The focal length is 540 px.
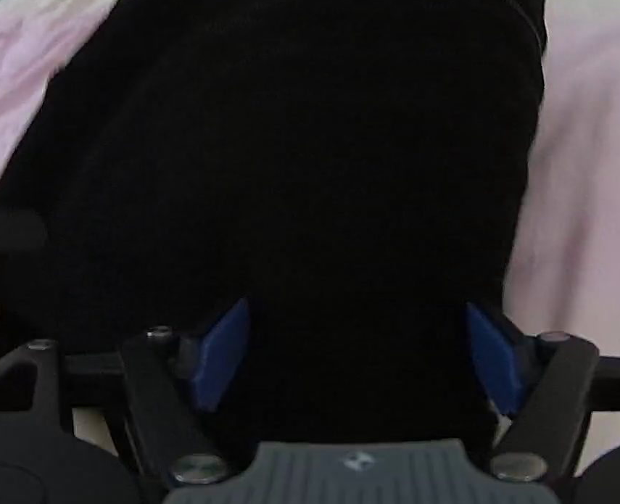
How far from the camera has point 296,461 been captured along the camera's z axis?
61 mm

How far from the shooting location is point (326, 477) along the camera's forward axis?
0.194 ft

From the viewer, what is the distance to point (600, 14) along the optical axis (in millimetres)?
298

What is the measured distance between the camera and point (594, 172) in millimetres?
216

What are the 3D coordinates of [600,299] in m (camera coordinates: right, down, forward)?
(0.106, 0.020, 0.181)

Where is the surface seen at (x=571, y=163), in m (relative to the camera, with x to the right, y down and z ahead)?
(0.118, -0.038, 0.224)

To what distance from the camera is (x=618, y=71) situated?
0.848 feet

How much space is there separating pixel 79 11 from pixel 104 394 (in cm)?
56.1

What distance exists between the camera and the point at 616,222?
19.7cm

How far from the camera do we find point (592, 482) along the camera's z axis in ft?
0.179

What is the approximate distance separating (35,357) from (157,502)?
0.040m

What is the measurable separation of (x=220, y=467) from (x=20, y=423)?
1.18 inches

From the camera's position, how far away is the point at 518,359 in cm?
9.0

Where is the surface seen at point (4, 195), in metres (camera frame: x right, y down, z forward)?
(-0.173, -0.026, 0.270)

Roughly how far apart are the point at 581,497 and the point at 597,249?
0.166 meters

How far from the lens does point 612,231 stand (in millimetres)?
196
